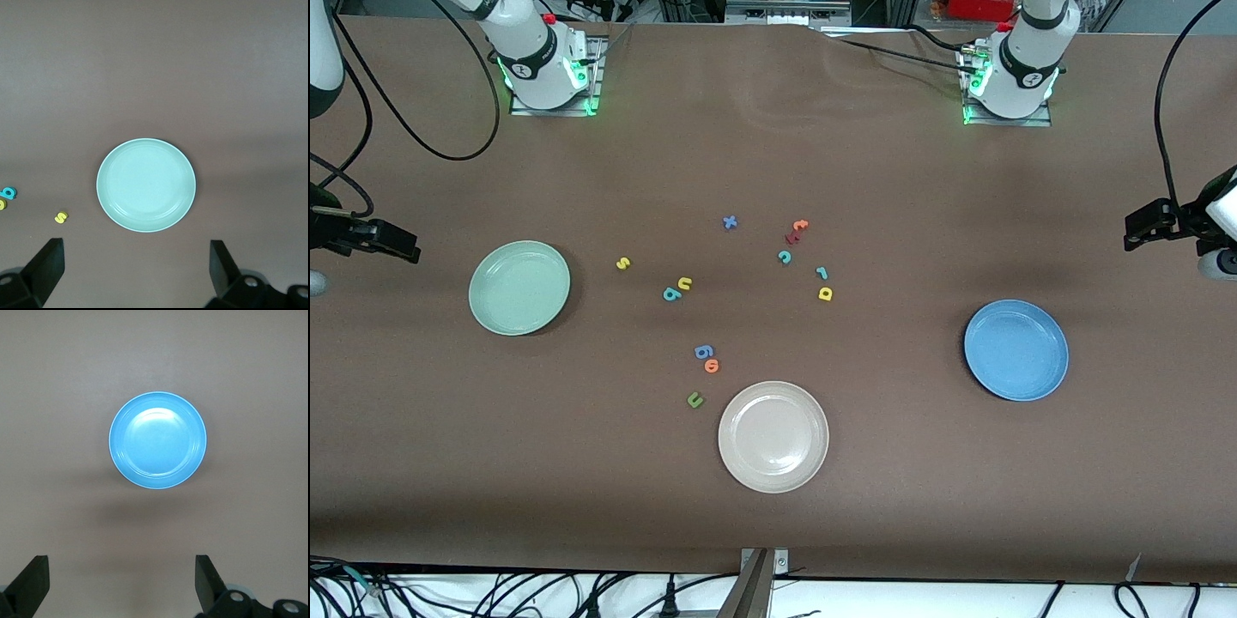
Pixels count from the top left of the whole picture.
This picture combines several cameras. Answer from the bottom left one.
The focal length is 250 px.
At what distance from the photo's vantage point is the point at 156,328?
49.2 centimetres

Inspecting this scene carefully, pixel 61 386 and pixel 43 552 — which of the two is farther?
pixel 43 552

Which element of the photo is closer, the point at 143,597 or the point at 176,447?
the point at 176,447

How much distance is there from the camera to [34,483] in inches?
20.85

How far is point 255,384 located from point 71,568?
0.58 meters

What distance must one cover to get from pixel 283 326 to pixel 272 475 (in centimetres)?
30.0

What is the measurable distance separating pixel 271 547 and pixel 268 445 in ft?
0.78

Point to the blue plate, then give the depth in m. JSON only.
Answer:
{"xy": [158, 440], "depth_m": 0.525}

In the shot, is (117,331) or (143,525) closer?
(117,331)

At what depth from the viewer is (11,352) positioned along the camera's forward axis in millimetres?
482

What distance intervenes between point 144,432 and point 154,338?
0.610 ft

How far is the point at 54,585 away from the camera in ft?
1.88

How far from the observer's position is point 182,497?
0.56 meters

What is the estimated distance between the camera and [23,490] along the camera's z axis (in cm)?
53.1

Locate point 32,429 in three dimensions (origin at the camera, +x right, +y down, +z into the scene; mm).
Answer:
(-257, -73, 510)

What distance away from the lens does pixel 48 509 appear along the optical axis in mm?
542

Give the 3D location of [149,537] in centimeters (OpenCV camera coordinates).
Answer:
(-1.2, 16.6, 56.5)

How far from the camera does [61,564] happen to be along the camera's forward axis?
1.856 ft
